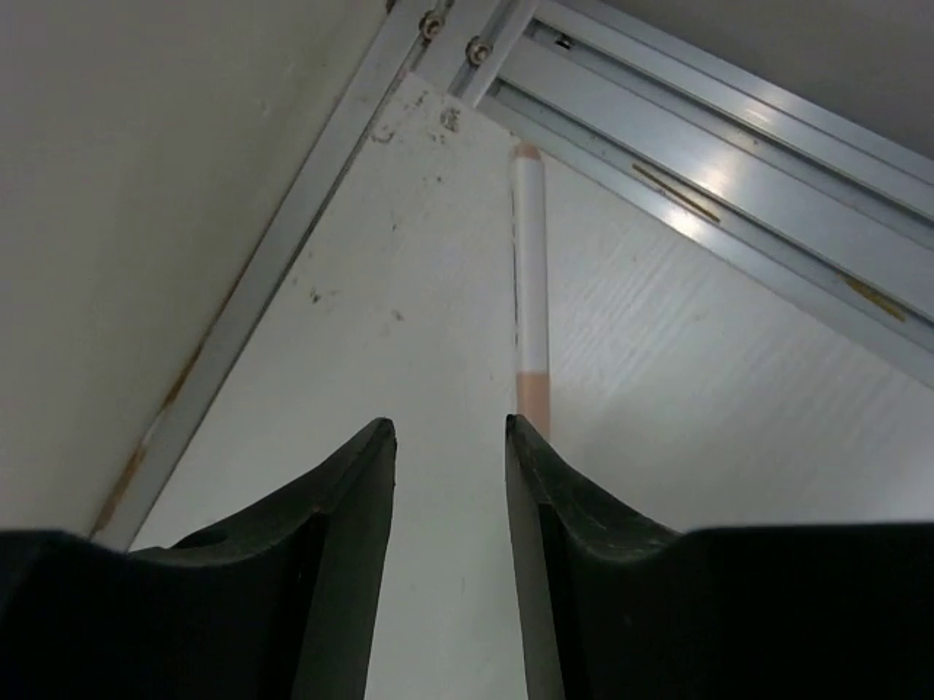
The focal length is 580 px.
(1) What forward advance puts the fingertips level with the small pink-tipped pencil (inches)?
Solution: 2.4 inches.
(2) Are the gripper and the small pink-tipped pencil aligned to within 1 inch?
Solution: No.
